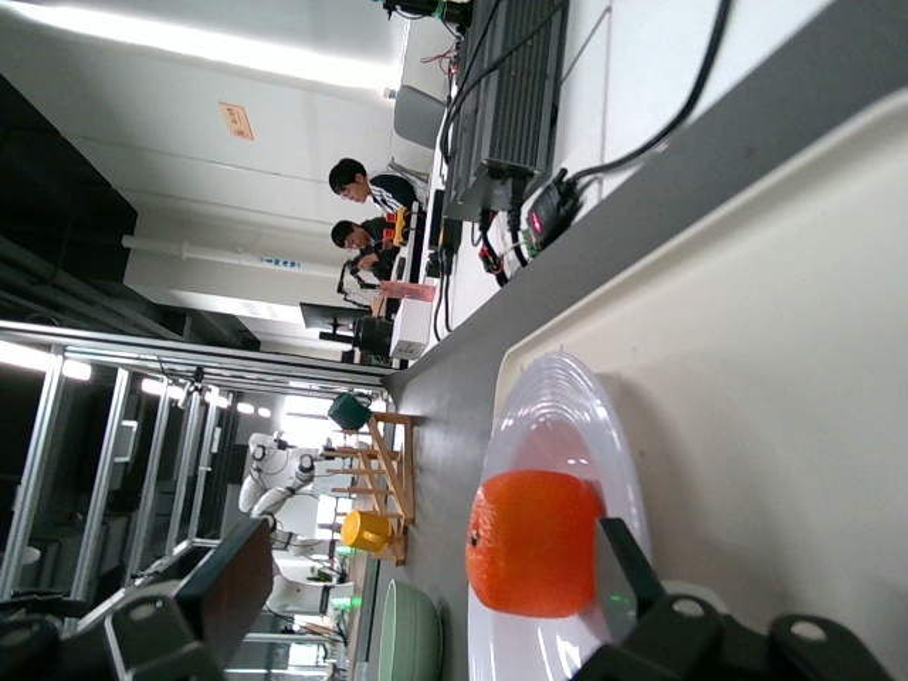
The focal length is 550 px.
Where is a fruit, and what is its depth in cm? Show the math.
Position in the image: (531, 535)
Edges: (524, 614), (542, 472)
Span in pixels = √((542 − 524)² + (614 − 472)²) = 143 px
Physical span ≈ 6.3 cm
Depth = focal length × physical span ÷ span in pixels = 550 × 6.3 ÷ 143 = 24.2 cm
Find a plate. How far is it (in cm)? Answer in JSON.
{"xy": [559, 424], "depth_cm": 28.4}
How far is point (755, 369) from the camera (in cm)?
18.0
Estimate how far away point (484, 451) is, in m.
0.520
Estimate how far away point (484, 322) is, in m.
0.608
